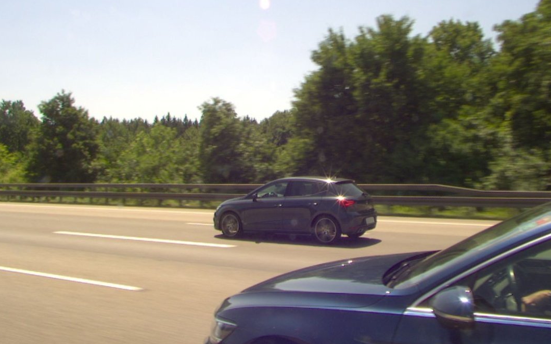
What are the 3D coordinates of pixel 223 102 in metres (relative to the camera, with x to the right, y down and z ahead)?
(-3.28, -4.24, 32.29)

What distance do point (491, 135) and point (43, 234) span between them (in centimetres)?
1919

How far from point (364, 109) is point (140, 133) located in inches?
694

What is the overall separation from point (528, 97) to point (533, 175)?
3781 millimetres

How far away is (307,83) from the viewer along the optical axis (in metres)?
27.4

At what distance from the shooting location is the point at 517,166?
2189 cm

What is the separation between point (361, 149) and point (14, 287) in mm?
21512

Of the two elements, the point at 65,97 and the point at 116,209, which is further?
the point at 65,97

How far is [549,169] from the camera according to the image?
20.7m

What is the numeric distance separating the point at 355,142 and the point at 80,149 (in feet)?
68.3

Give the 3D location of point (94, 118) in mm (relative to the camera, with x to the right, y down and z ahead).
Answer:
(-13802, -3941, 39095)

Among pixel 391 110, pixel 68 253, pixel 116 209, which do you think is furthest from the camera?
pixel 391 110

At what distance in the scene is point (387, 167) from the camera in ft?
81.5

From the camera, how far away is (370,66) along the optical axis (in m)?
26.8

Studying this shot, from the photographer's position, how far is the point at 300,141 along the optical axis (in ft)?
95.0

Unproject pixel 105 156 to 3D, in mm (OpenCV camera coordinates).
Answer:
(-12514, -1081, 37759)

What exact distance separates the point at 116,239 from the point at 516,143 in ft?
66.6

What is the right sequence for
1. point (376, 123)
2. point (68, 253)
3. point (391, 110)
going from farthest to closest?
point (376, 123) → point (391, 110) → point (68, 253)

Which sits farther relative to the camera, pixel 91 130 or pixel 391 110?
pixel 91 130

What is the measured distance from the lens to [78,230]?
1412 centimetres

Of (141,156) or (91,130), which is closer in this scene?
(141,156)

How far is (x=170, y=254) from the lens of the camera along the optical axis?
9.80 m

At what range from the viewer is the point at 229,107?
3274cm
